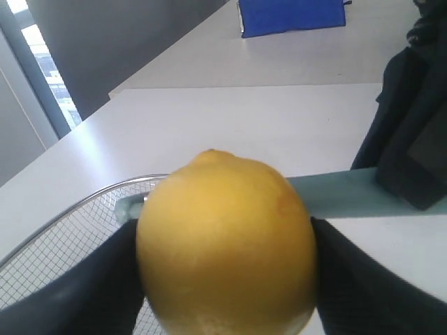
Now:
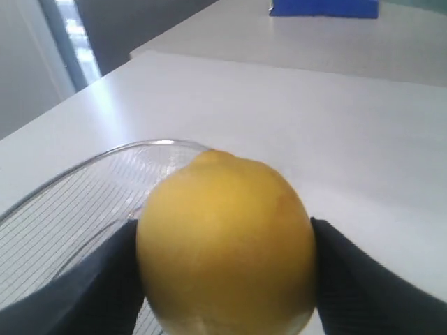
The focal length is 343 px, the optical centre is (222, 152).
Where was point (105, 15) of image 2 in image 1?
[80, 60]
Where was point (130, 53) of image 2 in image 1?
[110, 93]
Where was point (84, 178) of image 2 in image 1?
[72, 226]
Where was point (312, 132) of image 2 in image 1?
[299, 143]
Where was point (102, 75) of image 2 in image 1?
[83, 119]
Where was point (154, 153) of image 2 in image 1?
[142, 189]
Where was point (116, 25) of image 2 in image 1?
[93, 68]
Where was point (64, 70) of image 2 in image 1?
[47, 120]
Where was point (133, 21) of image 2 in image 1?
[110, 62]
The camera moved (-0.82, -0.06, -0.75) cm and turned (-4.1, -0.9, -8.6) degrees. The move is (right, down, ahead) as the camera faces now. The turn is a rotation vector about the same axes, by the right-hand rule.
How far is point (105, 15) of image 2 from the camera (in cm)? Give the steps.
In image 1: (80, 60)
Lens distortion: small
With the camera's turn undone = (80, 60) rotated by (4.1, 0.9, 8.6) degrees = (100, 13)
Parallax in x = 100 - 105 = -5 px, too small to triangulate
Estimated depth ≈ 100.5 cm
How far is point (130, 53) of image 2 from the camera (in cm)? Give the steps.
In image 1: (110, 93)
Lens distortion: small
With the camera's turn undone = (110, 93) rotated by (4.1, 0.9, 8.6) degrees = (126, 52)
Parallax in x = 126 - 130 = -4 px, too small to triangulate
Estimated depth ≈ 83.0 cm
